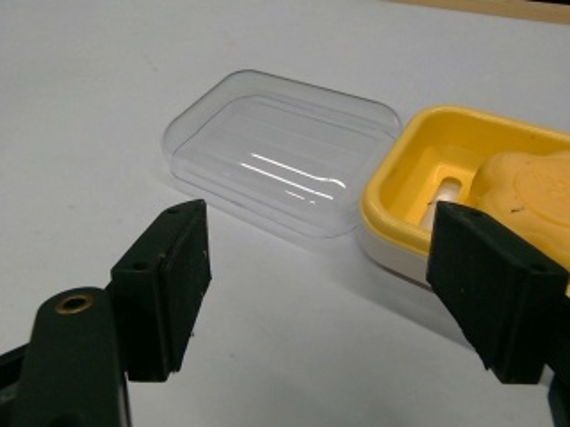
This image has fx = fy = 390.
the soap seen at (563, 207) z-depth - 14.0 cm.
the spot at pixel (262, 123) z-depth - 26.5 cm.
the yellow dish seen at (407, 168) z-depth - 19.3 cm.
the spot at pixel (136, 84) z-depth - 31.5 cm.
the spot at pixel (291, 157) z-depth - 24.1 cm.
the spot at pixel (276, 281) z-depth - 18.6 cm.
